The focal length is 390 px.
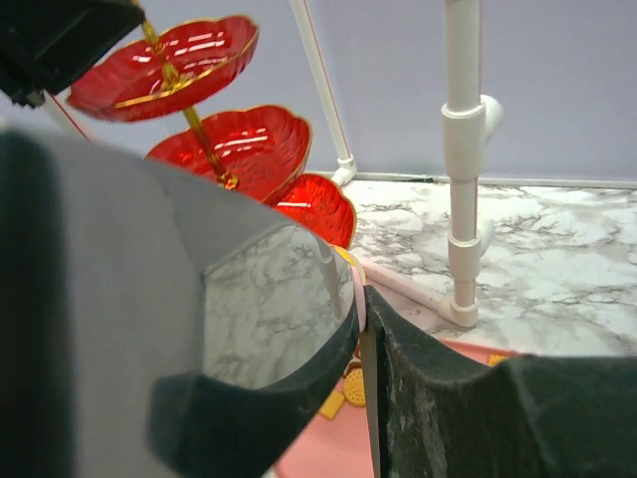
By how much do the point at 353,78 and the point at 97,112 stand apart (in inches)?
19.51

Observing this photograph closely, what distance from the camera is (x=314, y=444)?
48.0 cm

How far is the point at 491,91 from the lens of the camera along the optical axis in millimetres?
615

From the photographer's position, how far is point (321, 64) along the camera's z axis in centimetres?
66.1

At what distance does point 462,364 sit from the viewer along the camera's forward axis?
0.074 metres

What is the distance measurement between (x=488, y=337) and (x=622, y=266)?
21.0 cm

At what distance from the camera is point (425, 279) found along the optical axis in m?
0.602

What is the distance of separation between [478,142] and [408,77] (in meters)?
0.386

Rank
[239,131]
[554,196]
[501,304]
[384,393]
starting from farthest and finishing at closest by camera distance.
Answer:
1. [554,196]
2. [501,304]
3. [239,131]
4. [384,393]

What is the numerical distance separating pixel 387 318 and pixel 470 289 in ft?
1.267

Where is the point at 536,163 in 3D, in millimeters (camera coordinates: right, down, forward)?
(374, -135, 671)

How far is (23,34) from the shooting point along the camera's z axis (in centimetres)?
24.4

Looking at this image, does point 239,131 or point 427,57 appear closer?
point 239,131

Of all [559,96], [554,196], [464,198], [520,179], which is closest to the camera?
[464,198]

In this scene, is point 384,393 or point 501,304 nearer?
point 384,393

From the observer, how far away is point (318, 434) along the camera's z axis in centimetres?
48.7

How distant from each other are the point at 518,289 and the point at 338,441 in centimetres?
31.9

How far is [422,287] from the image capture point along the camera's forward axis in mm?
564

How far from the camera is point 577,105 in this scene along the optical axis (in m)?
0.580

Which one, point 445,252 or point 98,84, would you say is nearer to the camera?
point 98,84

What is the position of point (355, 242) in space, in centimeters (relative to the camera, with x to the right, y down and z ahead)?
(6.1, 0.1, 70.0)

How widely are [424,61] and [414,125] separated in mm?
120

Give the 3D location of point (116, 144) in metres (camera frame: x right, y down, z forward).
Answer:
(-0.460, -0.218, 0.870)
